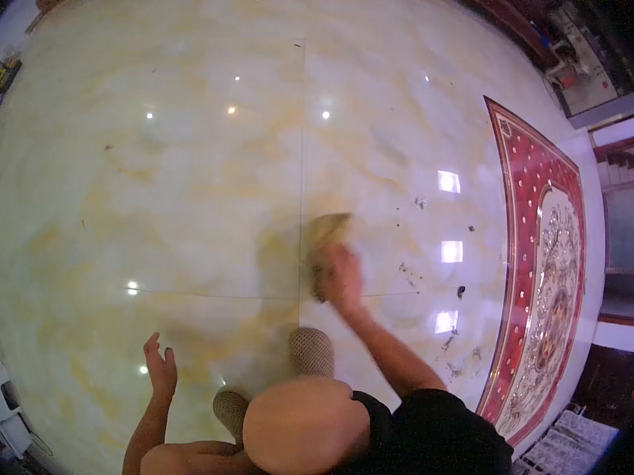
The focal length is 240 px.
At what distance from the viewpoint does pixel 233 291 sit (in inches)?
21.34

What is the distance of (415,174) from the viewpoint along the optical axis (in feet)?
2.149

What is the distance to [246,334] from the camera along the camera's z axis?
530mm

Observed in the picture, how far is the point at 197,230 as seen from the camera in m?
0.540

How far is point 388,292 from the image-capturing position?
0.618 m

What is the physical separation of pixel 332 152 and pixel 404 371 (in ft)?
1.746

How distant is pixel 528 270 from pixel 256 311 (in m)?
1.110

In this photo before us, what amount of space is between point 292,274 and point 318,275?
11.1 centimetres

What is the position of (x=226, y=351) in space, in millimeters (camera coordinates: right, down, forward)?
(-217, 280, 515)

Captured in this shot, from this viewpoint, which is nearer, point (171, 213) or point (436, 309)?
point (171, 213)

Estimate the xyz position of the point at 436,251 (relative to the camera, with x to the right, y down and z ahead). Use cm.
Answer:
(35.4, 4.1, 65.5)

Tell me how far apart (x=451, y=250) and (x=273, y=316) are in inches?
21.19

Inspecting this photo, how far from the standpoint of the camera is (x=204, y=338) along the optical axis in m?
0.520

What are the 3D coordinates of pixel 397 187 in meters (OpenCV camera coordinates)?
(0.226, -0.137, 0.641)

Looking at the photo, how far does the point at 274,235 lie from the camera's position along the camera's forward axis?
0.557 metres

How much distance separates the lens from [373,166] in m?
0.635

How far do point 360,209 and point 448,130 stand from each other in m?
0.460

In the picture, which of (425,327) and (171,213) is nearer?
(171,213)

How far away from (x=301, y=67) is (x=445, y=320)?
2.899 ft

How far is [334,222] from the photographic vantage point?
20.08 inches
